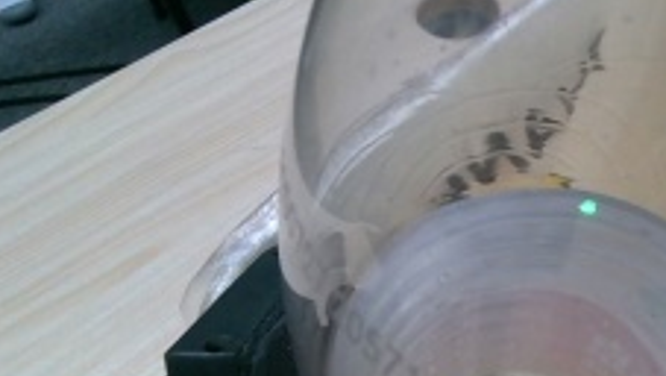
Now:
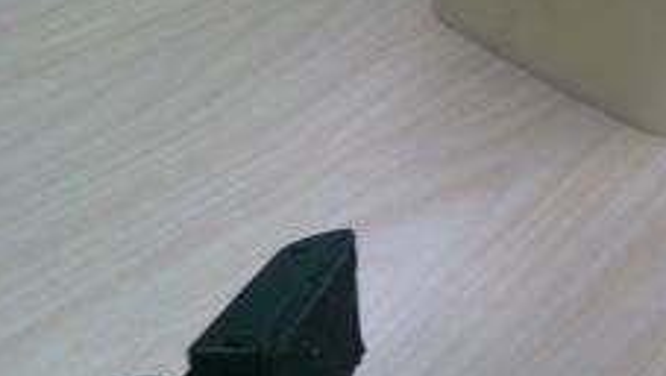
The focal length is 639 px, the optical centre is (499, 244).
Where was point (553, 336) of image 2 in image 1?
out of view
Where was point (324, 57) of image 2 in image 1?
out of view
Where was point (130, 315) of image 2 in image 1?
out of view
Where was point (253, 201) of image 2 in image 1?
out of view
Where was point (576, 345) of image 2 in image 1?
out of view
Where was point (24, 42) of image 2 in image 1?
out of view
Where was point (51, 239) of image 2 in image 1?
out of view
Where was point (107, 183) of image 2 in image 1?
out of view
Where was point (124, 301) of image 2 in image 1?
out of view
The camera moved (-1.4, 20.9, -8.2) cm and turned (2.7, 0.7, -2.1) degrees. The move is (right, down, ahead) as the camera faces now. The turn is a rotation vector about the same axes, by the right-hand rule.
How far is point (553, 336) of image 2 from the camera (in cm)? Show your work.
Match in image 1: out of view, so can't triangulate
Depth by eye ≈ 19.4 cm
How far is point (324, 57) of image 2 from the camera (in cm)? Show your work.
Match in image 1: out of view, so can't triangulate
Depth by eye ≈ 26.5 cm
